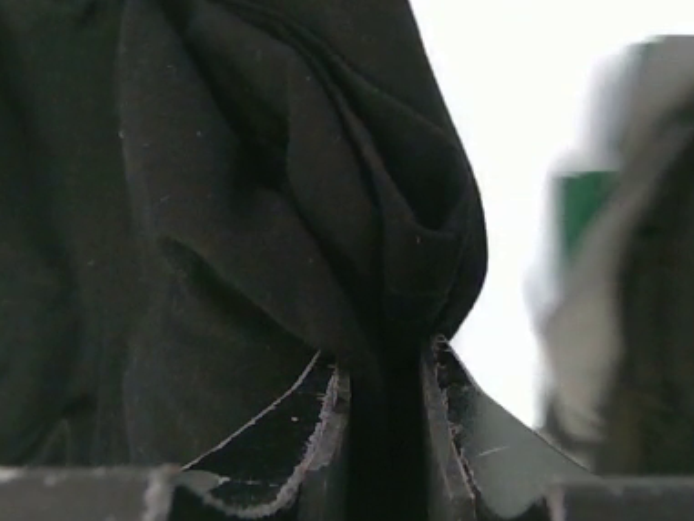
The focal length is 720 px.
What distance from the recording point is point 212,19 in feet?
0.47

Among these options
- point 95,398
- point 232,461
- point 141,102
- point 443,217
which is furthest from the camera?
point 95,398

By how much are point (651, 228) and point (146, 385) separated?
0.18m

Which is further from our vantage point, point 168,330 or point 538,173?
point 538,173

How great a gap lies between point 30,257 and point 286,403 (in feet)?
0.44

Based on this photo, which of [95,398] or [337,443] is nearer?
[337,443]

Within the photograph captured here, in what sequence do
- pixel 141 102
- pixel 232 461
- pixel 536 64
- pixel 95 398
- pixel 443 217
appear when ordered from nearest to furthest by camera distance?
1. pixel 232 461
2. pixel 443 217
3. pixel 141 102
4. pixel 95 398
5. pixel 536 64

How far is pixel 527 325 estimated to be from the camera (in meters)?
0.33

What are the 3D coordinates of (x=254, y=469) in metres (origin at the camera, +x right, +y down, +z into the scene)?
(-0.010, 0.023, 0.079)

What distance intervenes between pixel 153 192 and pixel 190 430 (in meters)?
0.05

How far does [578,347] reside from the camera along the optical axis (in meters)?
0.28

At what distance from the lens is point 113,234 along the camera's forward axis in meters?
0.19

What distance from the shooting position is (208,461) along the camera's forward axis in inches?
3.23

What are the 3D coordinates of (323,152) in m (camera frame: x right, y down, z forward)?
(-0.004, -0.019, 0.128)

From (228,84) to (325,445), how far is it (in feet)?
0.28

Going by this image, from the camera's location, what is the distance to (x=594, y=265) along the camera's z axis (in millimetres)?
276

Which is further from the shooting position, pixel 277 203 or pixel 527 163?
pixel 527 163

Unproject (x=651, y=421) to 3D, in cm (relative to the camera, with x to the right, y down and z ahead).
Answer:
(9.9, 5.3, 22.6)

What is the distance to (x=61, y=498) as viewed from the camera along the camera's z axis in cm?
3.4

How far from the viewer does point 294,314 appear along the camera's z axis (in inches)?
4.92

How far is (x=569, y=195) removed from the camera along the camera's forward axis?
30.5 centimetres

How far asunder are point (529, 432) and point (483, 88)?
10.36 inches

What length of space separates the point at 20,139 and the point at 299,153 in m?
0.11
